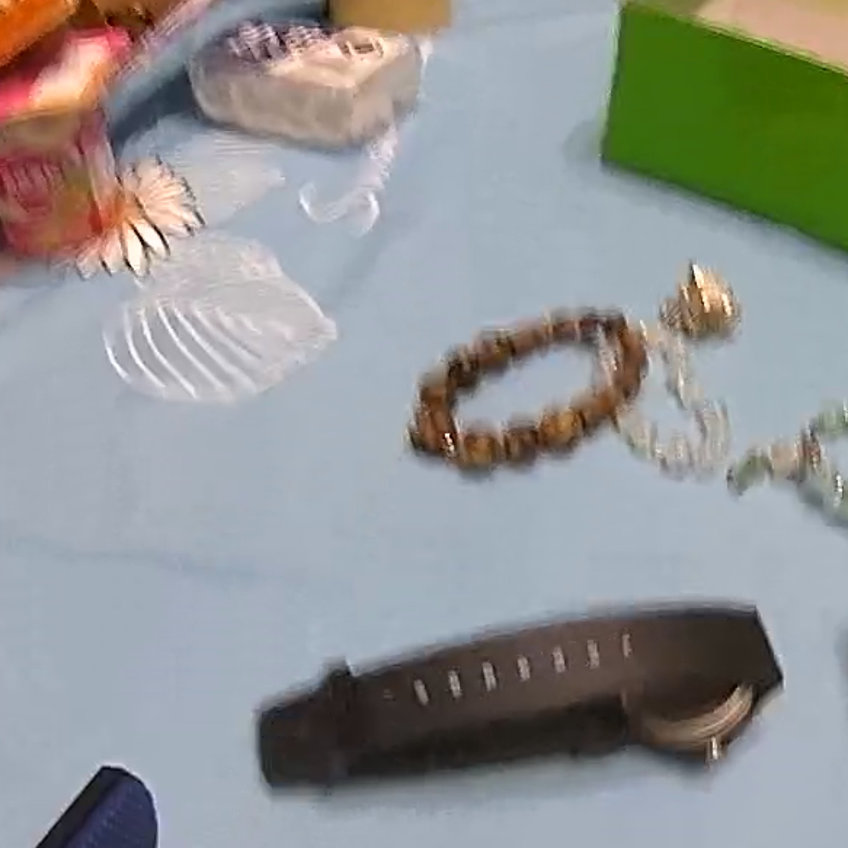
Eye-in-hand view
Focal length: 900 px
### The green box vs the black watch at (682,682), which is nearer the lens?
The black watch.

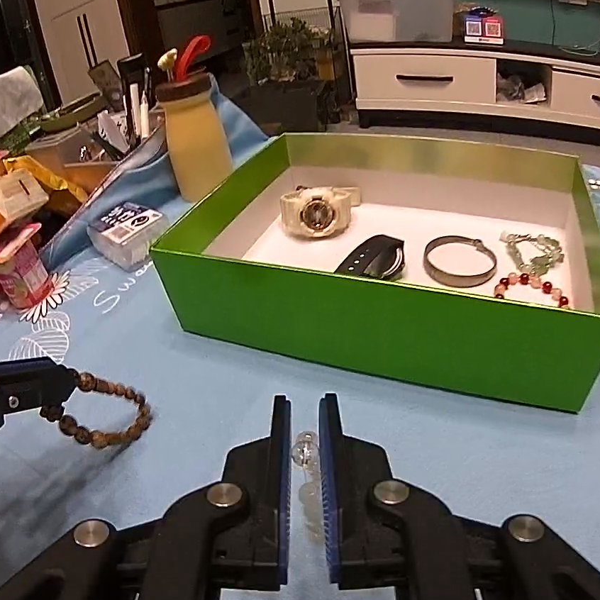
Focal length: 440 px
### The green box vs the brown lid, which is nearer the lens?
The green box.

